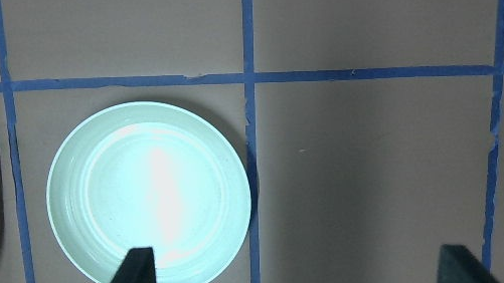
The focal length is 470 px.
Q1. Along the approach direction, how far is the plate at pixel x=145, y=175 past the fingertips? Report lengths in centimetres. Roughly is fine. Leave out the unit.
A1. 30

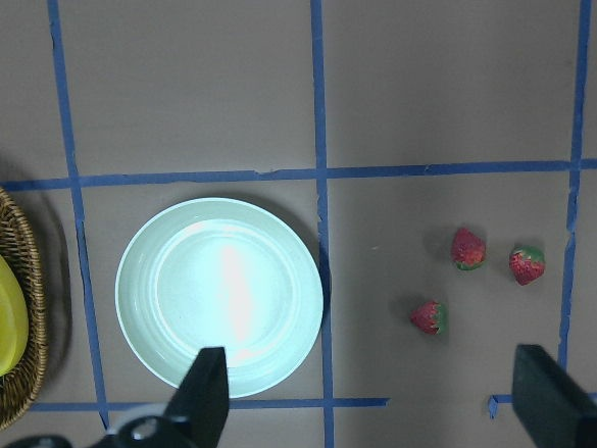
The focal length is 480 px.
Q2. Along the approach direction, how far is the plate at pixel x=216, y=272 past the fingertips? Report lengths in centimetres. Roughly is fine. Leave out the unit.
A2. 30

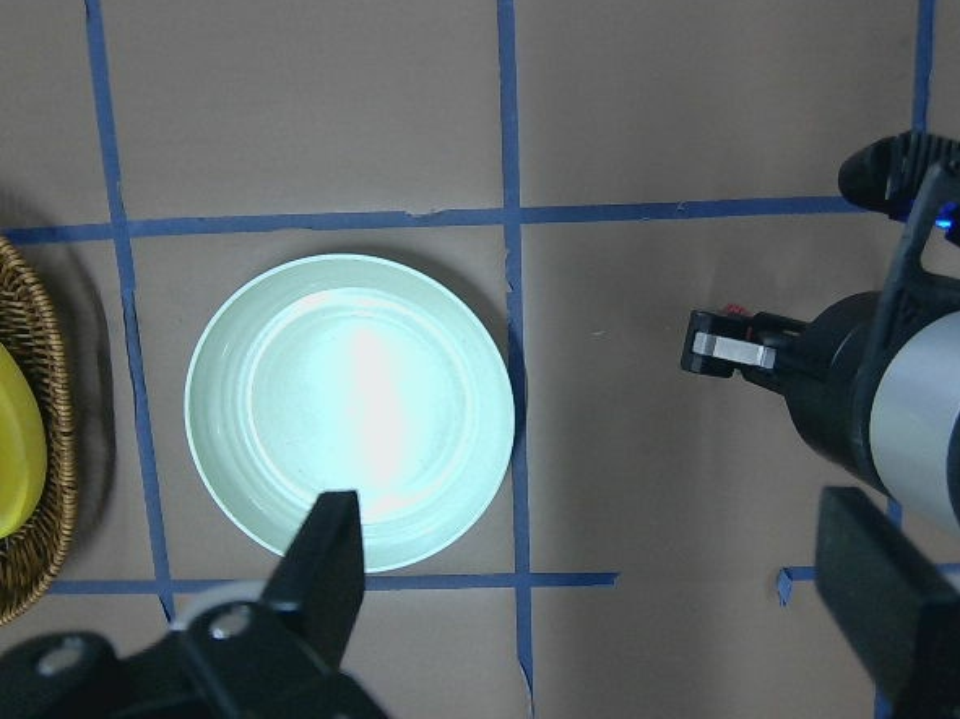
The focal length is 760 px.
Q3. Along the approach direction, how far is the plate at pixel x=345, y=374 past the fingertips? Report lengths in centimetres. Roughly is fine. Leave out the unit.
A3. 30

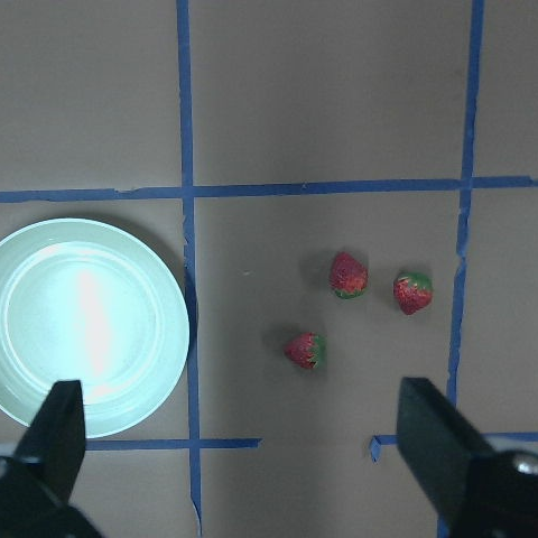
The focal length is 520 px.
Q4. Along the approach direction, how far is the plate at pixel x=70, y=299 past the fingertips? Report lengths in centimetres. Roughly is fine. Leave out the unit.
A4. 30

